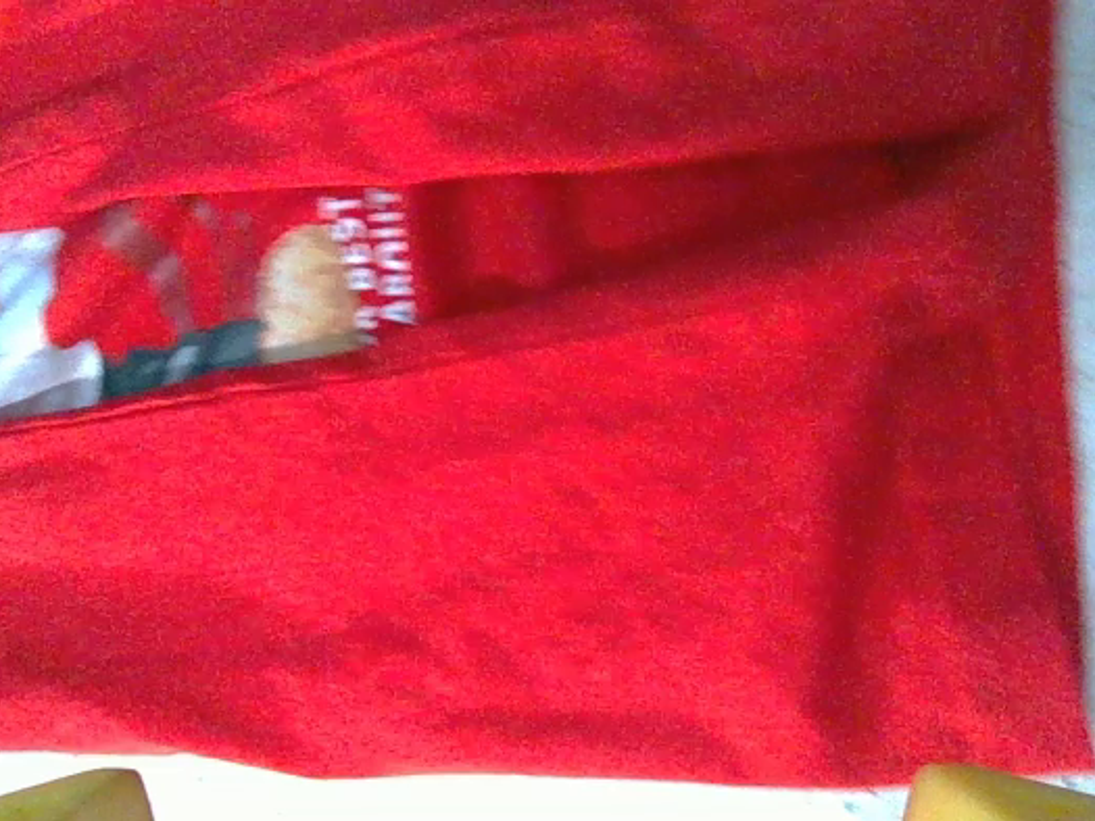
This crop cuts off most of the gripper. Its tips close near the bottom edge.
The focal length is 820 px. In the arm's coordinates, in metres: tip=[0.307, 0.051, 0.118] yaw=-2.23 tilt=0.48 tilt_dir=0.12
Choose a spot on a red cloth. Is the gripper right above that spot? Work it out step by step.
Red cloth: at (699, 501)
Where the gripper would land: (670, 614)
Offset right in the image ≈ 0.006 m
Offset up in the image ≈ 0.026 m
Image right, in the arm's axes = (cos(yaw), sin(yaw)) = (cos(-2.23), sin(-2.23)) = (-0.612, -0.790)
Image up, in the arm's axes = (-sin(yaw), cos(yaw)) = (0.790, -0.612)
Move = offset right × image right + offset up × image up = 0.006 × (-0.612, -0.790) + 0.026 × (0.790, -0.612) = (0.017, -0.021) m
New position = tip + move = (0.307, 0.051) + (0.017, -0.021) = (0.324, 0.030) m
Length of the move = √(0.017² + (-0.021)²) = 0.027 m
Lined up (within 0.02 m)? 0.027 ≥ 0.02, so no
